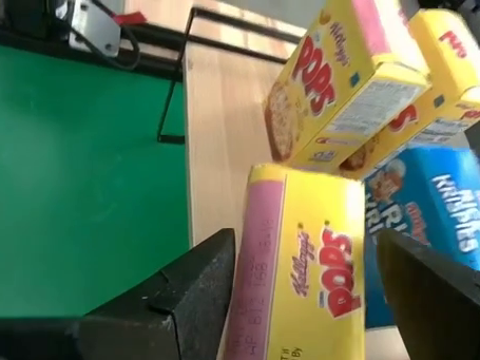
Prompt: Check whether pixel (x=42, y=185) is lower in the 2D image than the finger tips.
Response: no

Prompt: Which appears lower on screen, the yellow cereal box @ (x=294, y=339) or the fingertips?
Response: the yellow cereal box @ (x=294, y=339)

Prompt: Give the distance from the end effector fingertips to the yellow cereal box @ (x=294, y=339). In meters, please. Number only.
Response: 0.030

